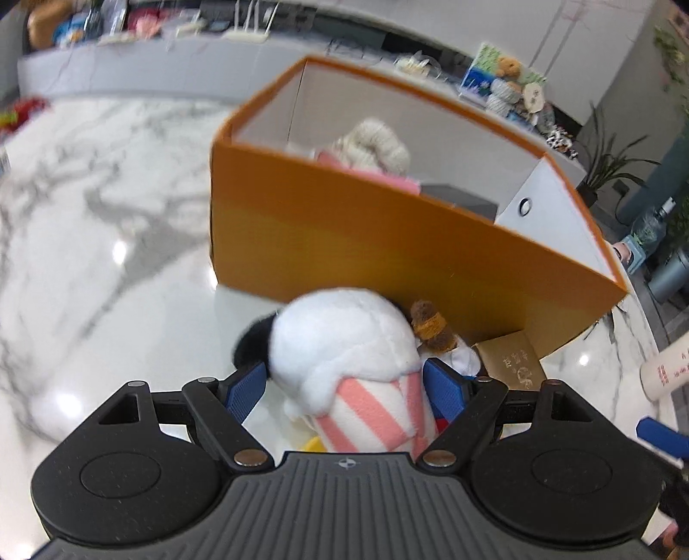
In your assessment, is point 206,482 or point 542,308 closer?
point 206,482

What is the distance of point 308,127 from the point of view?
293 millimetres

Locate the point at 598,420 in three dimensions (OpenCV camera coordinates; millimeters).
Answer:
(67, 35, 62)

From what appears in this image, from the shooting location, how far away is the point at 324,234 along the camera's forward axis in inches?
6.22

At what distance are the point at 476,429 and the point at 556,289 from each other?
0.15m

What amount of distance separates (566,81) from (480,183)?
4.608 feet

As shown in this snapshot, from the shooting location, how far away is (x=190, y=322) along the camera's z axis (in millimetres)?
187

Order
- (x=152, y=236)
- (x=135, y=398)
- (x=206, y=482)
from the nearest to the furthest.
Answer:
1. (x=206, y=482)
2. (x=135, y=398)
3. (x=152, y=236)

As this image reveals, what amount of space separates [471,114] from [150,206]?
0.30 metres

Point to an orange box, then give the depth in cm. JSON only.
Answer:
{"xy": [388, 241], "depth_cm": 16.0}

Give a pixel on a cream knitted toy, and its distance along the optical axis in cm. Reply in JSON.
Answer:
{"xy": [375, 144], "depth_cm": 25.6}

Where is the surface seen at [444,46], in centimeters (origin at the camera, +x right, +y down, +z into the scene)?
(42.5, -106.9, 106.4)

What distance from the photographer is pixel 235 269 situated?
186 mm

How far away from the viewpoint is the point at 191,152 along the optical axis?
11.13 inches

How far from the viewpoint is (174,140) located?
0.946ft

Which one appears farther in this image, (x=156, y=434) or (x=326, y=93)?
(x=326, y=93)

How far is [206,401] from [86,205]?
0.829 ft

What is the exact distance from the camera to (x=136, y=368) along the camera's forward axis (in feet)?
0.52

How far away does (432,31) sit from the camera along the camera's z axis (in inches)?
39.00
